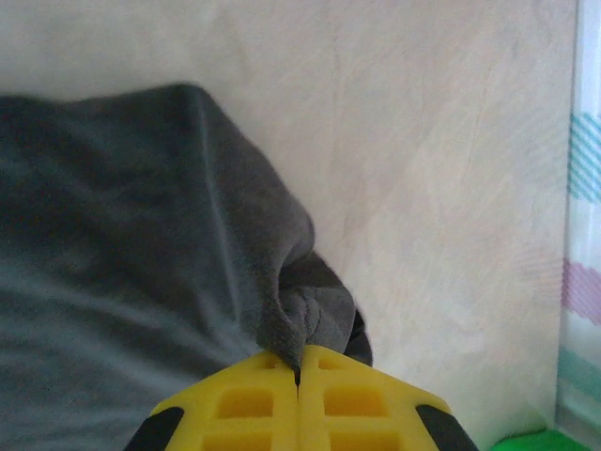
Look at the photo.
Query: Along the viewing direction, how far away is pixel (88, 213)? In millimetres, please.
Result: Approximately 157 millimetres.
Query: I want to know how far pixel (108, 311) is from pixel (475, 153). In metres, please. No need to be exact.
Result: Straight line: 0.25 metres.
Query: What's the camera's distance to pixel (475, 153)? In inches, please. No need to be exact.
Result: Around 10 inches.
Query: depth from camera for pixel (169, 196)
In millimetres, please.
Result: It's about 170 millimetres away.
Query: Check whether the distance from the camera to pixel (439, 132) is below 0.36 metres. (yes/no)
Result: Yes.
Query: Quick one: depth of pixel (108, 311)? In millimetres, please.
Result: The camera is 175 millimetres from pixel (108, 311).
